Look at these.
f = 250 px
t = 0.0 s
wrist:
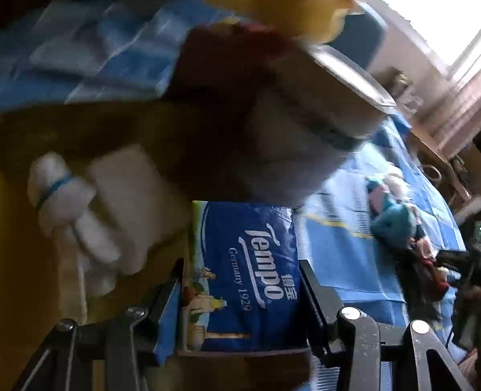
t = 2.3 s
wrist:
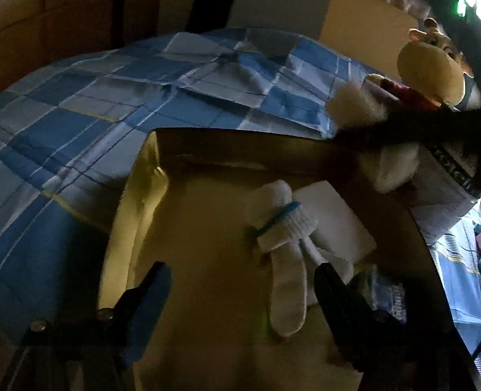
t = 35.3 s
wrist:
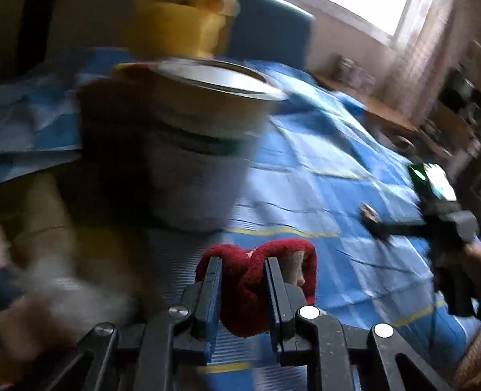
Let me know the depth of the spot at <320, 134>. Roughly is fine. 59 cm
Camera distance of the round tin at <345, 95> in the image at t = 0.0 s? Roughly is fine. 18 cm
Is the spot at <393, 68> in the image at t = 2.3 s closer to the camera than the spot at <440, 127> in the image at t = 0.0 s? Yes
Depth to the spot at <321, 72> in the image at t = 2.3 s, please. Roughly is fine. 57 cm
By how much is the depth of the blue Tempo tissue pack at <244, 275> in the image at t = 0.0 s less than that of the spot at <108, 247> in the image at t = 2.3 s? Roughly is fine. 6 cm
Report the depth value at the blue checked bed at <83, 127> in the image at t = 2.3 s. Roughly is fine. 31 cm
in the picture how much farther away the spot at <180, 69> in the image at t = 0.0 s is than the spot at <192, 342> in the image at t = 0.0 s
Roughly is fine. 17 cm
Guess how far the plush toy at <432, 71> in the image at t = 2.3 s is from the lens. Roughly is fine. 22 cm
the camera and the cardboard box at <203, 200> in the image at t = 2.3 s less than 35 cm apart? Yes
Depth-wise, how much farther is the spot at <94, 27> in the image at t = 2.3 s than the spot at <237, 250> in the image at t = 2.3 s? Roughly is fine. 48 cm
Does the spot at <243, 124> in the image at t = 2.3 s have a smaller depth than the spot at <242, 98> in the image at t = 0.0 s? No
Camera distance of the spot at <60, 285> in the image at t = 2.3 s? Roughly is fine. 16 cm
